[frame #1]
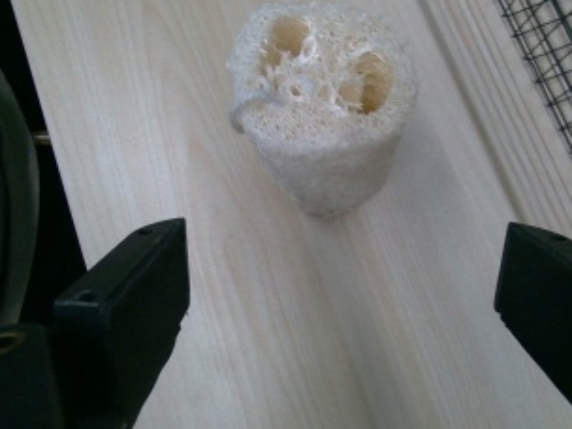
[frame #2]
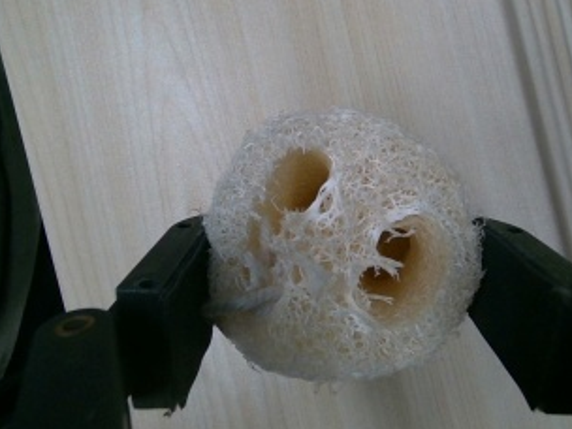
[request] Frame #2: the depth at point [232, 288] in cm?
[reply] 7.7 centimeters
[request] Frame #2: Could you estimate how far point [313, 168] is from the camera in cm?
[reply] 7.6 centimeters
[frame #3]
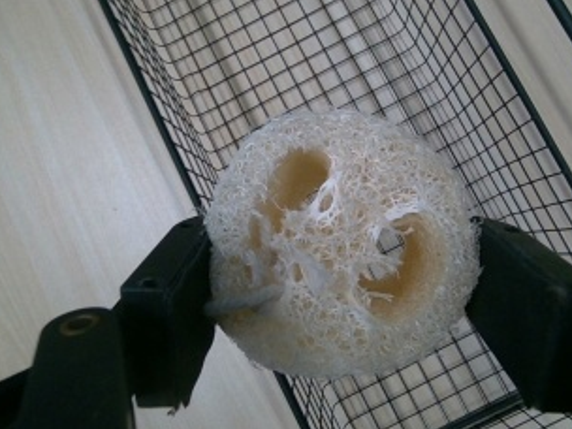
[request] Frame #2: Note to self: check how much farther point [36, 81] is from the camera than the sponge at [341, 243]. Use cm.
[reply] 10.8 centimeters
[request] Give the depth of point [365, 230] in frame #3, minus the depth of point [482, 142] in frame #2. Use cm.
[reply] -8.1 centimeters
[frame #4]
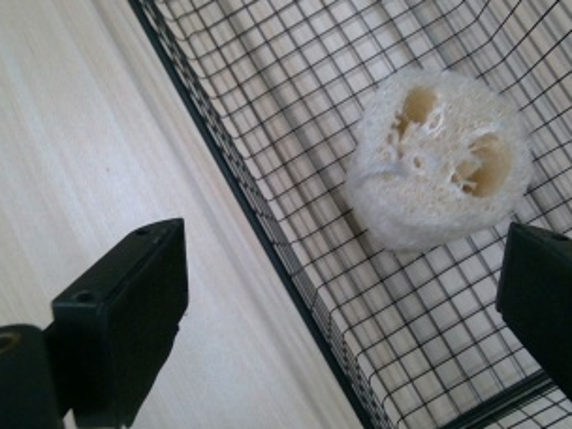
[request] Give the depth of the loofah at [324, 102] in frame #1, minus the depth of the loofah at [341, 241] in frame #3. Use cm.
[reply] 5.0 centimeters
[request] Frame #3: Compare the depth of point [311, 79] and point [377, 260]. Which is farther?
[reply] Point [311, 79]
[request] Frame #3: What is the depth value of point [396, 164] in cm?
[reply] 7.5 centimeters
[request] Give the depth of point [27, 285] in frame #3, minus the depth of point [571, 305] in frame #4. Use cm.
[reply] 19.4 centimeters
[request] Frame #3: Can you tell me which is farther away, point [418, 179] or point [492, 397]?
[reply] Point [492, 397]
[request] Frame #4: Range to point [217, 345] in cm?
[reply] 22.0 centimeters
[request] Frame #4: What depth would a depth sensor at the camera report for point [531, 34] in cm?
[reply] 21.2 centimeters
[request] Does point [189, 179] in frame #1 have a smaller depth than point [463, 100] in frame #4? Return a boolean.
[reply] False
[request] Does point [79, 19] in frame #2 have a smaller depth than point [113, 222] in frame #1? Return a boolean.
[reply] True
